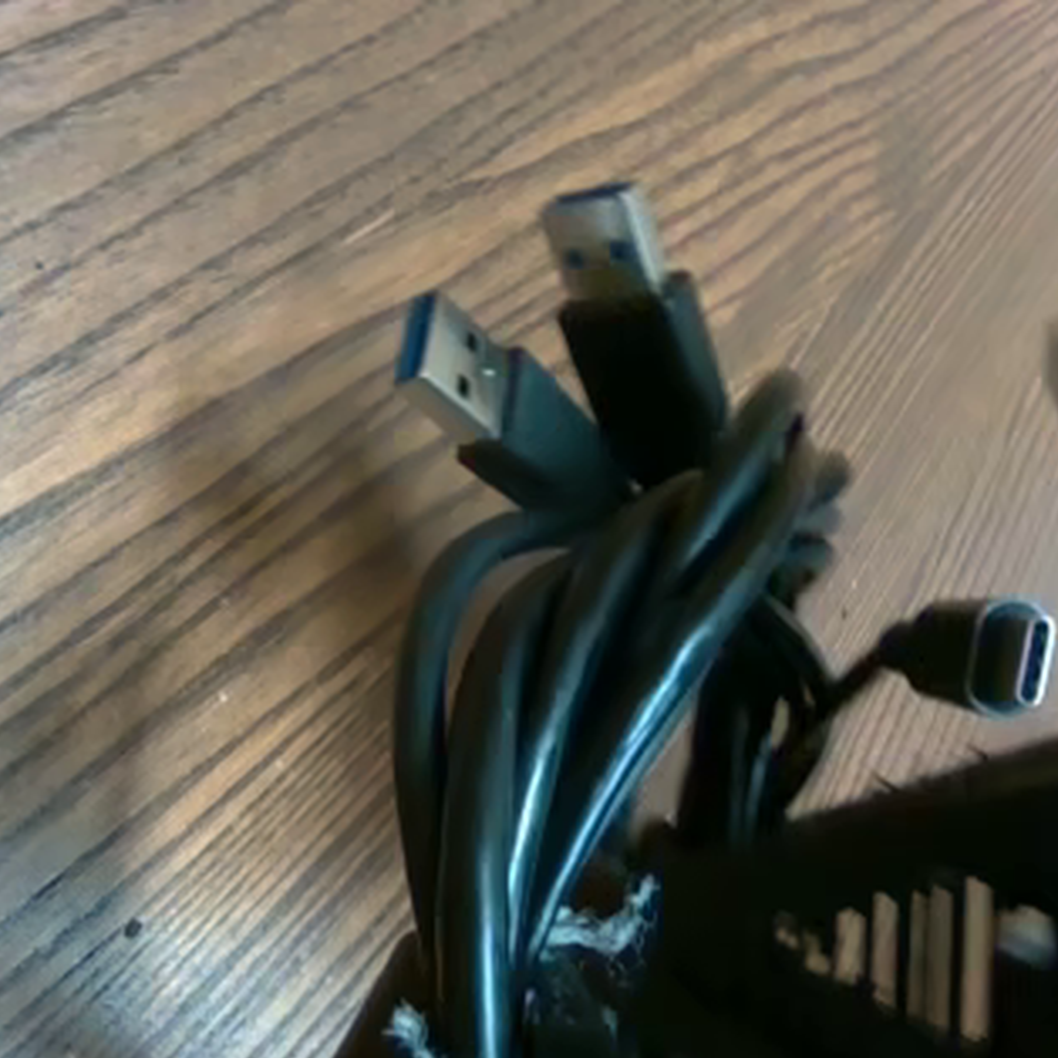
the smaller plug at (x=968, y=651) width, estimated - 1.5 cm
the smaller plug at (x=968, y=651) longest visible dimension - 2.2 cm
